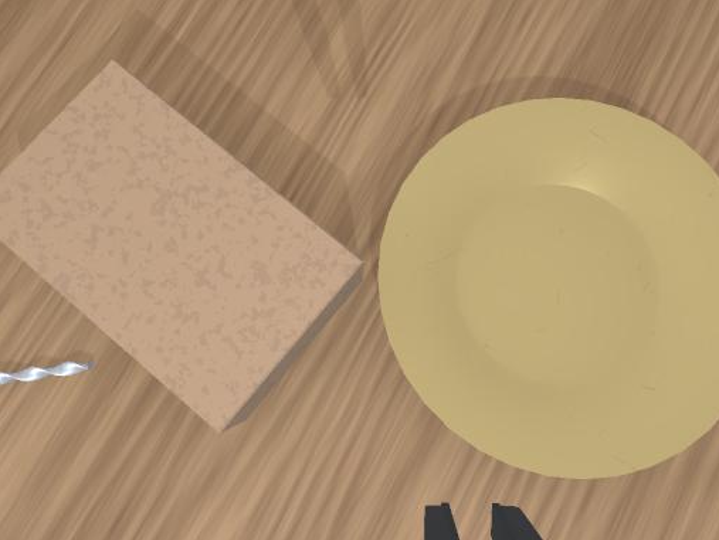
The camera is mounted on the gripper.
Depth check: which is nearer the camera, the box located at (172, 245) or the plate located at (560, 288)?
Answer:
The box is in front.
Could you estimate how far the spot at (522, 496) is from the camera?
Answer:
Approximately 22.2 cm.
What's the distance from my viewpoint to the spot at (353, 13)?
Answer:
Around 25.9 cm.
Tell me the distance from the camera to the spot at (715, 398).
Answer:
Estimated at 21.3 cm.
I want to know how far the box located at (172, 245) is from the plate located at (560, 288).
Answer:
Straight line: 15.8 cm.
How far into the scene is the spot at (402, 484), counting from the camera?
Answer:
22.3 cm.
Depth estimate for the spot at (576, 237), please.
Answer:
Somewhere near 23.7 cm.
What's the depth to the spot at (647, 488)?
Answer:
The spot at (647, 488) sits about 22.3 cm away.
